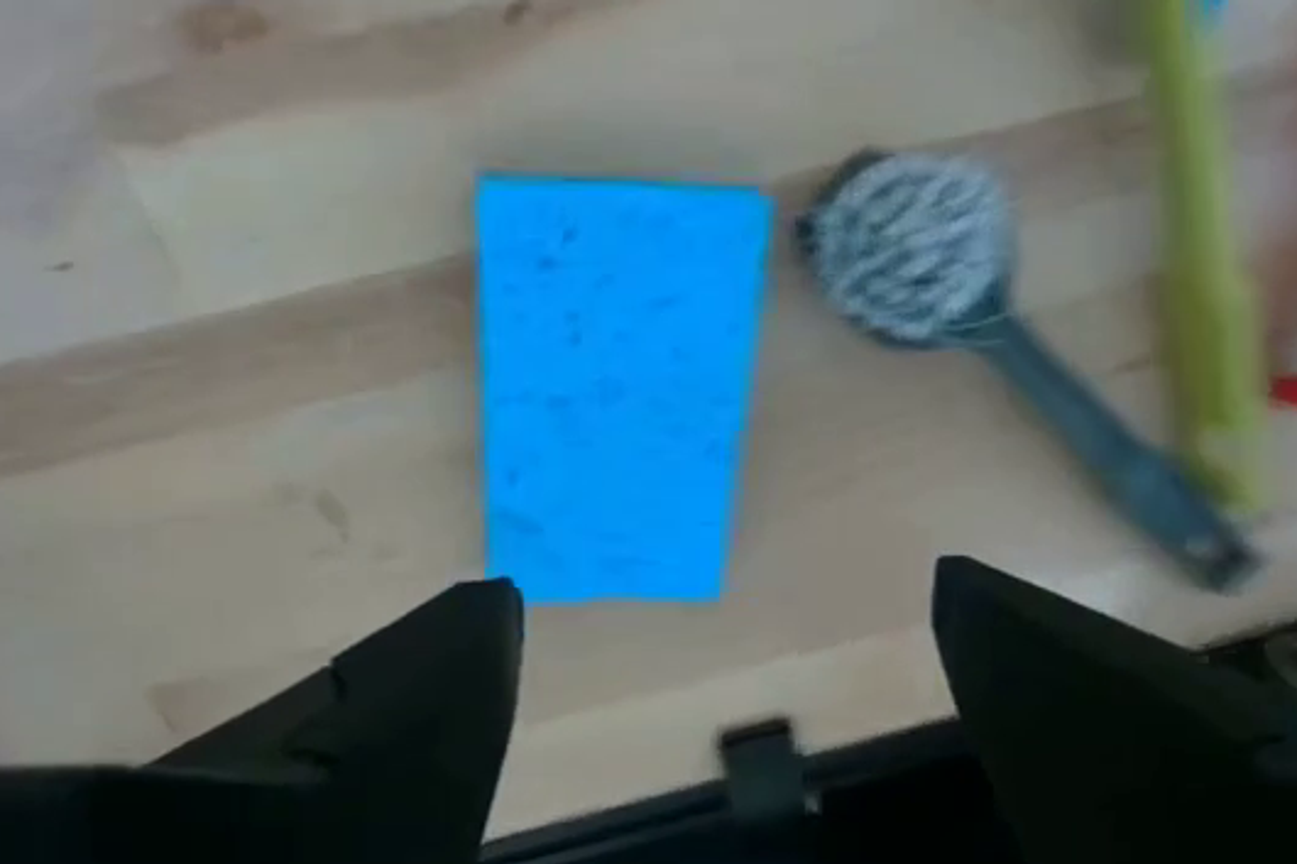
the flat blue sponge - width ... 6.3 centimetres
